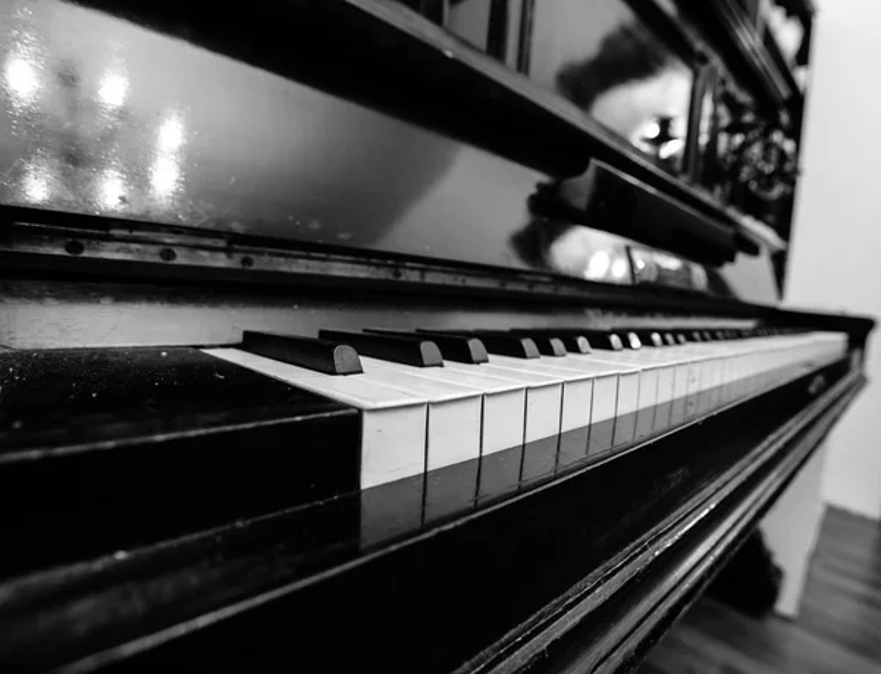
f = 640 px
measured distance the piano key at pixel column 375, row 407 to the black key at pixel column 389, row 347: 0.087 m
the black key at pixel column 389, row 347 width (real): 0.010 m
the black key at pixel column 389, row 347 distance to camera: 0.262 m
